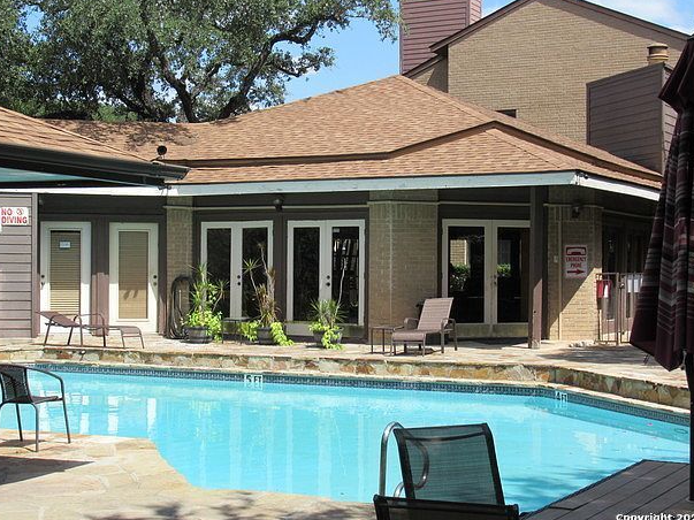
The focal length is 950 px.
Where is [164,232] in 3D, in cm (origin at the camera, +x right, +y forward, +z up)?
(-364, 1880, 54)

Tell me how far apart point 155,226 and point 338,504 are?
519 inches

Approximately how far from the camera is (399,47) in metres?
31.9

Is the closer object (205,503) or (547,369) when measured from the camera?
(205,503)

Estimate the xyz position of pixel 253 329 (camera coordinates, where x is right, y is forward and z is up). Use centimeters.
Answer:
(-171, 1730, -127)

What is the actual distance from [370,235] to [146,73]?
10.5m

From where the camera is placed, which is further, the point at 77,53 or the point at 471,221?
the point at 77,53

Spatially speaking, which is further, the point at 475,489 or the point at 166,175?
the point at 166,175

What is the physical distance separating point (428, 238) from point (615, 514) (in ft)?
41.0

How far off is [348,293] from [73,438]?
9.16 m

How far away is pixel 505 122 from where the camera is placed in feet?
61.8

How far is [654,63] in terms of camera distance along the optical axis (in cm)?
2055

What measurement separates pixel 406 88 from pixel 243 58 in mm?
4307

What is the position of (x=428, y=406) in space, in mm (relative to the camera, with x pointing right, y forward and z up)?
(1103, 12778, -1982)

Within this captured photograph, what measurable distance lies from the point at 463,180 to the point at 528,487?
25.8 feet

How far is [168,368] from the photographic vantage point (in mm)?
15060

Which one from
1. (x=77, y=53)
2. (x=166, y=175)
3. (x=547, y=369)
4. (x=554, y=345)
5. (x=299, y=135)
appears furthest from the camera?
(x=77, y=53)

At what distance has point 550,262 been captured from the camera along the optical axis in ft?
57.0

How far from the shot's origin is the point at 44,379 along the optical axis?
15.3 metres

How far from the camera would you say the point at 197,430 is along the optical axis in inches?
435

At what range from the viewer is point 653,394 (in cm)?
1163

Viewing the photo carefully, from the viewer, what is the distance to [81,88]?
1024 inches

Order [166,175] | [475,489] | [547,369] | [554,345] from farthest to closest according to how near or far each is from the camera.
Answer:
[554,345]
[547,369]
[166,175]
[475,489]
